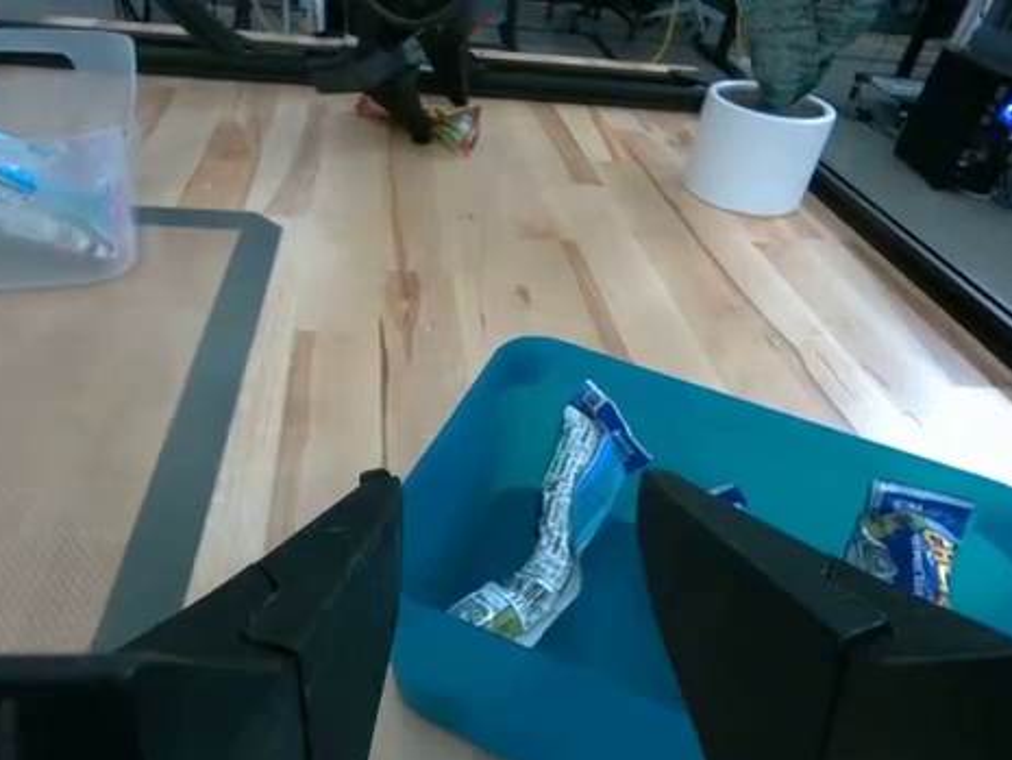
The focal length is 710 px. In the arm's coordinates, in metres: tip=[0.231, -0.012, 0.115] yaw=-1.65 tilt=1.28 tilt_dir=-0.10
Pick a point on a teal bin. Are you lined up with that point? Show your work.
Teal bin: at (566, 704)
Where the gripper would land, going straight down: below the picture
Error right in the picture ≈ 0.020 m
Error up in the picture ≈ 0.016 m
Picture right, in the arm's axes = (cos(yaw), sin(yaw)) = (cos(-1.65), sin(-1.65)) = (-0.079, -0.997)
Picture up, in the arm's axes = (-sin(yaw), cos(yaw)) = (0.997, -0.079)
Move = error right * picture right + error up * picture up = 0.020 * (-0.079, -0.997) + 0.016 * (0.997, -0.079) = (0.014, -0.021) m
Goal = tip + move = (0.231, -0.012) + (0.014, -0.021) = (0.245, -0.033) m
Length of the move = sqrt(0.014^2 + (-0.021)^2) = 0.025 m
Lined up (within 0.02 m)? 0.025 >= 0.02, so no
